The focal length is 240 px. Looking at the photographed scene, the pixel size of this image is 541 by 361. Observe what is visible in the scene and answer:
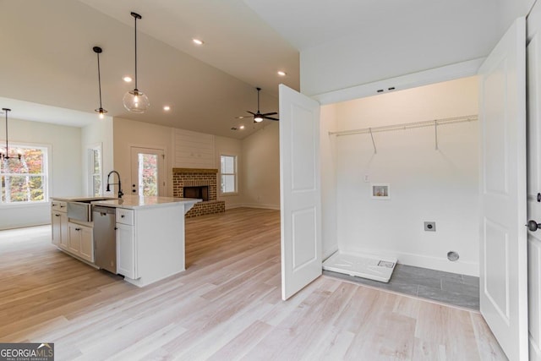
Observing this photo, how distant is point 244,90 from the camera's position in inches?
244

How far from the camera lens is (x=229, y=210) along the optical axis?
345 inches

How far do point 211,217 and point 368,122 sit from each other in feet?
17.6

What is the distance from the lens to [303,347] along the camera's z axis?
1687mm

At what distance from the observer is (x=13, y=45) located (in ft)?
11.2

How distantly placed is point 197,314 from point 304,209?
1403mm

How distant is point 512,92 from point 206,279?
3.10 metres

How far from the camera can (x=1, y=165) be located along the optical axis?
19.3 ft

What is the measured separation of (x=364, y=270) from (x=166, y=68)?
15.7ft

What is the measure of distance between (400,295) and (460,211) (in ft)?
4.35

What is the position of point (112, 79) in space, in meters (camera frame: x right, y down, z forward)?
(-2.99, -1.91, 4.55)

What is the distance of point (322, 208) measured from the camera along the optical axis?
3.20 meters

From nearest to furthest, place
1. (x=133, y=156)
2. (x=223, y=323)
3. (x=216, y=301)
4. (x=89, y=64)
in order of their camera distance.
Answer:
(x=223, y=323), (x=216, y=301), (x=89, y=64), (x=133, y=156)

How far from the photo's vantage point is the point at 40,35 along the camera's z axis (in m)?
3.36

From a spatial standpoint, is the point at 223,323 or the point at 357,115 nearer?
the point at 223,323

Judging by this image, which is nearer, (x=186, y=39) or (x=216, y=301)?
(x=216, y=301)

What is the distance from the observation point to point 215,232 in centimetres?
530

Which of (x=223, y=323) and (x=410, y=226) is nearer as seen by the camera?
(x=223, y=323)

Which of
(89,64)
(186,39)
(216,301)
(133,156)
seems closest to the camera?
(216,301)

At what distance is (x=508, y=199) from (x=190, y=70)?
16.8ft

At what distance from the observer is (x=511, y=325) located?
146 centimetres

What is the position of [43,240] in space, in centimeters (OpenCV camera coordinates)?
(-445, 118, 473)

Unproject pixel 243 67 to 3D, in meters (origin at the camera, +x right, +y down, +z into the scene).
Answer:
(-0.47, -1.99, 4.24)
